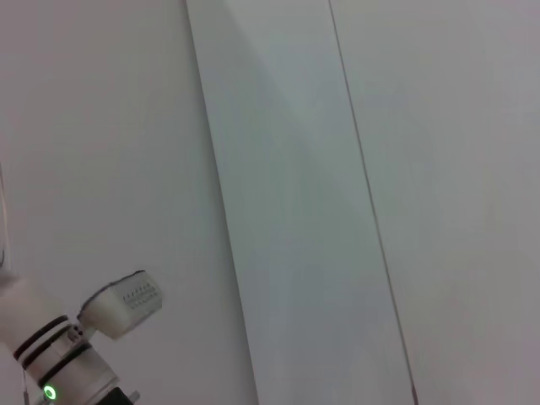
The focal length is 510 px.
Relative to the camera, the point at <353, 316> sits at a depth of 66.7 cm.
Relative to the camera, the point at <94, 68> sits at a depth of 91.9 cm.
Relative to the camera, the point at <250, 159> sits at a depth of 86.3 cm.
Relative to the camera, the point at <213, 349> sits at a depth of 91.9 cm.
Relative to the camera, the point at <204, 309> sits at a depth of 92.5 cm.
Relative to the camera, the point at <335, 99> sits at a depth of 65.3 cm.
